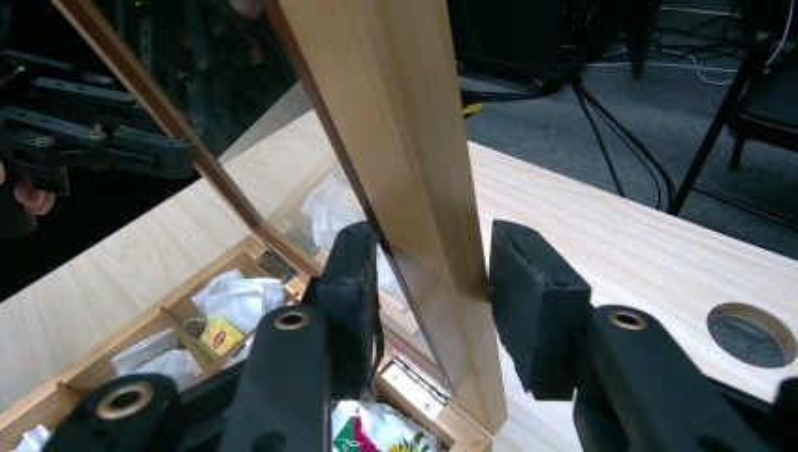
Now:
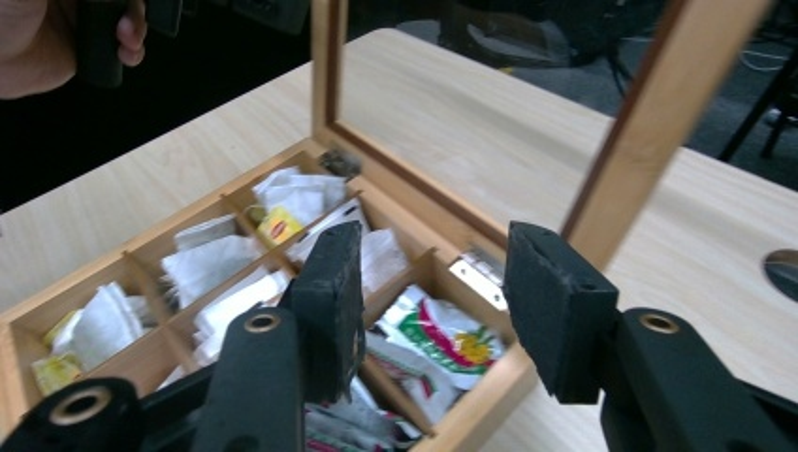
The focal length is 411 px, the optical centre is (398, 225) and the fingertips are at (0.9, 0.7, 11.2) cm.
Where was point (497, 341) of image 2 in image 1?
[434, 449]
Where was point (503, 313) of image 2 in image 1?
[434, 422]
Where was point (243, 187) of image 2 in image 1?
[183, 297]
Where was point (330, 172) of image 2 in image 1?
[268, 273]
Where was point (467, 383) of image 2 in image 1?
out of view
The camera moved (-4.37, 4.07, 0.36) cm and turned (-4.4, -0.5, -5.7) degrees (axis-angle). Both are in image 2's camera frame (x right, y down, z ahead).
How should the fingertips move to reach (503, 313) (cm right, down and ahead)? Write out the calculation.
Match in image 1: (434, 422)
Lens distortion: small
Corrected for the turn = (434, 422) rotated by (4.4, 0.5, 5.7) degrees = (419, 387)
Disparity in x = 419 - 503 = -84 px
Pixels from centre = 419 - 398 = 21 px
Depth = (focal length · move right - pixels from centre · move ahead) / disparity = (411 · (-4.37) - 21 · 0.36) / (-84) = (-1796.07 - 7.56) / (-84) = -1803.63 / (-84) = 21.5 cm
Right of the camera = (x - centre x) · depth / focal length = (503 - 398) · 21.5 / 411 = 5.5 cm
Down from the camera = (y - centre y) · depth / focal length = (313 - 225) · 21.5 / 411 = 4.6 cm
Offset = (right, down, depth) - fingertips = (5.5, 4.6, 21.5) - (0.9, 0.7, 11.2) = (4.6, 3.9, 10.3) cm
If I closed now, would that point be between the fingertips? no
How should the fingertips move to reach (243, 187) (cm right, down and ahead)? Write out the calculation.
Match in image 1: (183, 297)
Lens distortion: small
Corrected for the turn = (183, 297) rotated by (4.4, 0.5, 5.7) degrees = (185, 243)
Disparity in x = 185 - 243 = -58 px
Pixels from centre = 185 - 398 = -213 px
Depth = (focal length · move right - pixels from centre · move ahead) / disparity = (411 · (-4.37) - (-213) · 0.36) / (-58) = (-1796.07 - (-76.68)) / (-58) = -1719.39 / (-58) = 29.6 cm
Right of the camera = (x - centre x) · depth / focal length = (243 - 398) · 29.6 / 411 = -11.2 cm
Down from the camera = (y - centre y) · depth / focal length = (187 - 225) · 29.6 / 411 = -2.7 cm
Offset = (right, down, depth) - fingertips = (-11.2, -2.7, 29.6) - (0.9, 0.7, 11.2) = (-12.1, -3.4, 18.4) cm
If I closed now, would that point be between the fingertips? no
